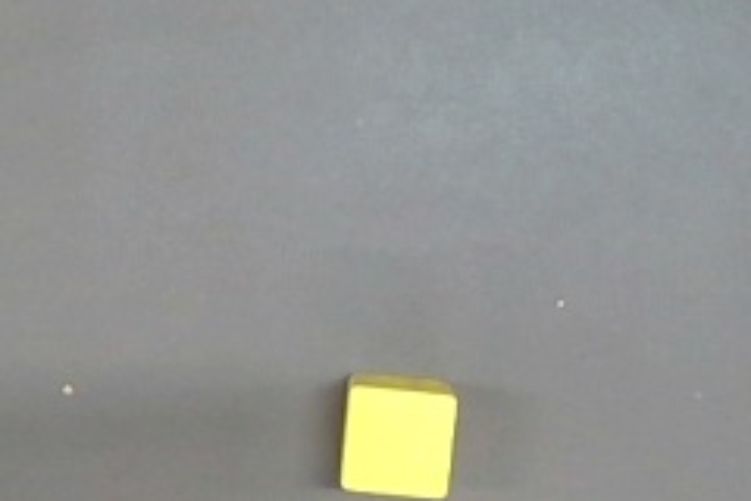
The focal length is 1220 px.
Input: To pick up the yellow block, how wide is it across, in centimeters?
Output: Around 5.1 cm
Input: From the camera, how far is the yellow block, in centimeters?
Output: Around 56.1 cm
